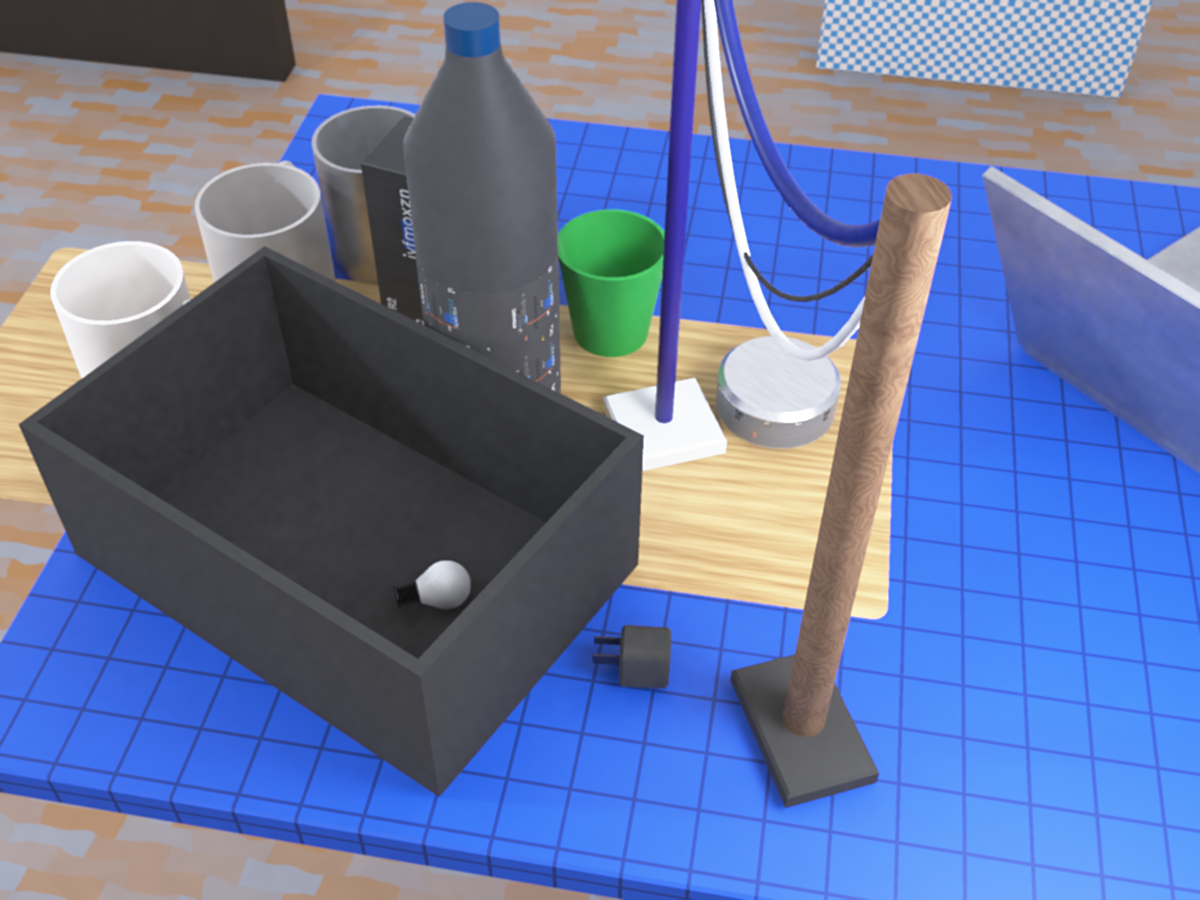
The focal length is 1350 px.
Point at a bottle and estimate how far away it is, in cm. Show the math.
Position in the image: (486, 203)
Edges: (409, 199), (556, 196)
Size in the image = √((556 − 409)² + (199 − 196)²) = 147 px
Real size ≈ 8.5 cm
Depth = focal length × real size ÷ size in the image = 1350 × 8.5 ÷ 147 = 78.1 cm
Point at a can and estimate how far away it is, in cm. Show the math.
Position in the image: (776, 394)
Edges: (758, 445), (790, 355)
Size in the image = √((790 − 758)² + (445 − 355)²) = 96 px
Real size ≈ 6.9 cm
Depth = focal length × real size ÷ size in the image = 1350 × 6.9 ÷ 96 = 97.0 cm
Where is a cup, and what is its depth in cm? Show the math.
Position in the image: (606, 301)
Edges: (611, 209), (611, 356)
Size in the image = 356 − 209 = 147 px
Real size ≈ 10.6 cm
Depth = focal length × real size ÷ size in the image = 1350 × 10.6 ÷ 147 = 97.3 cm
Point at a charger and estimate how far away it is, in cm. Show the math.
Position in the image: (640, 655)
Edges: (630, 686), (633, 625)
Size in the image = √((633 − 630)² + (686 − 625)²) = 61 px
Real size ≈ 3.7 cm
Depth = focal length × real size ÷ size in the image = 1350 × 3.7 ÷ 61 = 81.9 cm
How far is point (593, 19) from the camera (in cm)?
305.8
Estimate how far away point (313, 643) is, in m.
0.719
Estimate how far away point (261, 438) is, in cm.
93.2
